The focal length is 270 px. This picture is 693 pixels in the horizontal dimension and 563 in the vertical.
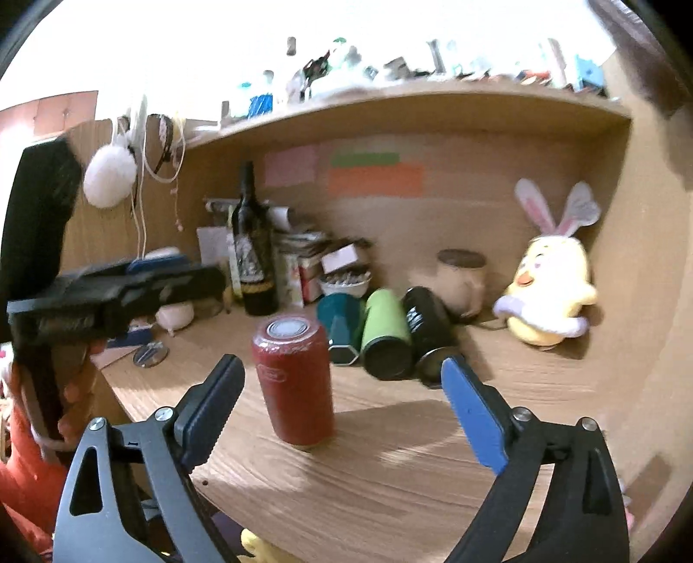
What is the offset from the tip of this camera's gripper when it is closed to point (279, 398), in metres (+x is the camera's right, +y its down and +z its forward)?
(-0.049, 0.048, 0.061)

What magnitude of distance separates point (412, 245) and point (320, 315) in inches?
10.11

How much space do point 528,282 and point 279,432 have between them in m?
0.384

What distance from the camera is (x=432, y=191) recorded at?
47.1 cm

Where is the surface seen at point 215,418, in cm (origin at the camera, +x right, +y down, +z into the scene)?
(-4.5, 4.7, 8.1)

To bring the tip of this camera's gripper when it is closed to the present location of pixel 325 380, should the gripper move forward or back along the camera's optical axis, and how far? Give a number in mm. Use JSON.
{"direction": "forward", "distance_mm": 72}

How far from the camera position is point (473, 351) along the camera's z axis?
365mm

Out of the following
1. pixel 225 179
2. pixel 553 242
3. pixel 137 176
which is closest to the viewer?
pixel 553 242

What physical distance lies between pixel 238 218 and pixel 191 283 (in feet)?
1.219

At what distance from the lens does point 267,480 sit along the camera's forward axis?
19.0 centimetres

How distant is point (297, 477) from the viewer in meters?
0.195

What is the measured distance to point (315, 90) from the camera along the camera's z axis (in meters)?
0.270

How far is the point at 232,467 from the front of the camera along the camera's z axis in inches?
7.86

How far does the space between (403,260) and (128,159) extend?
0.578 m

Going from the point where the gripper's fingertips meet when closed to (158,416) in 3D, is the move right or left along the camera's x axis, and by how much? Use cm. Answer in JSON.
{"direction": "left", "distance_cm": 6.2}

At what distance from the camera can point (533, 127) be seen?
0.285 meters

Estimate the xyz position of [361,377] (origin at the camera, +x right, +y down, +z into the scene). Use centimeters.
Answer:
(2.7, 11.6, 33.6)

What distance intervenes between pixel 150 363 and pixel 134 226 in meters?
0.273

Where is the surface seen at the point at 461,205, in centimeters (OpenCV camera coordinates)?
(22.8, -15.6, 45.4)

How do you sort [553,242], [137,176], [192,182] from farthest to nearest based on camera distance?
[192,182] > [137,176] > [553,242]

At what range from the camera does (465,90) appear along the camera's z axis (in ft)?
0.688

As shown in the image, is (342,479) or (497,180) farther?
(497,180)

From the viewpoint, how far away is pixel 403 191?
0.496 m

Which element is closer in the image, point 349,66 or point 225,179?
point 349,66

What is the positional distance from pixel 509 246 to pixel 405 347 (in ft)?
1.030

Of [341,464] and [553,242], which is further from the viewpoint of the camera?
[553,242]

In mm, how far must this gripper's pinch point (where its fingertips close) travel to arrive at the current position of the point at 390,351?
193
